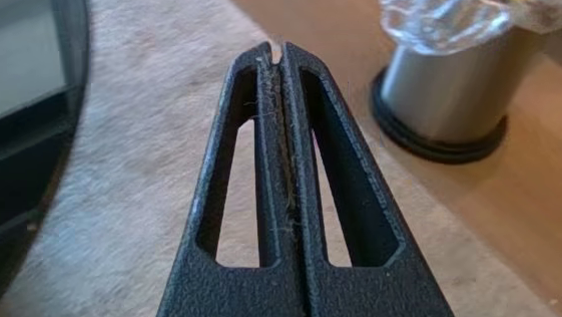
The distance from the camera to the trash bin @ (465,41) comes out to 79.7 cm.
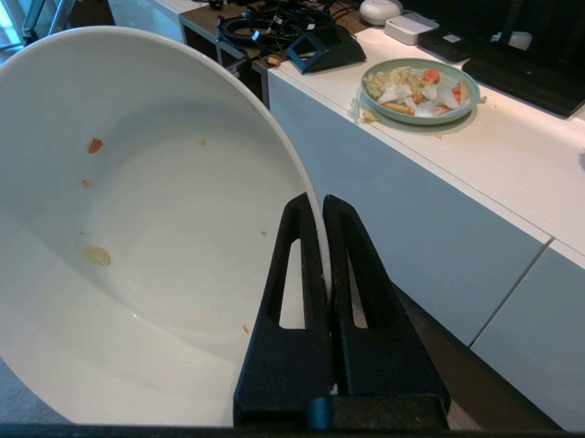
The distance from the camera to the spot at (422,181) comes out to 58.5 cm.
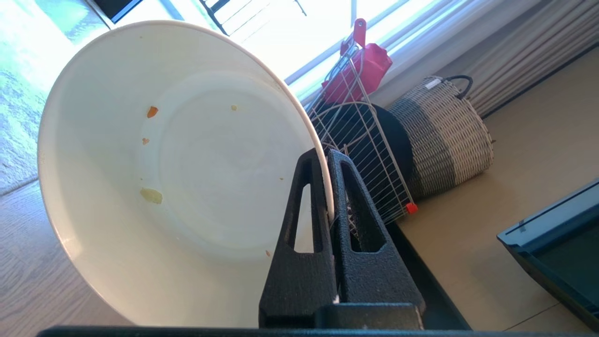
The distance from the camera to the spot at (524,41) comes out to 113.3 cm.
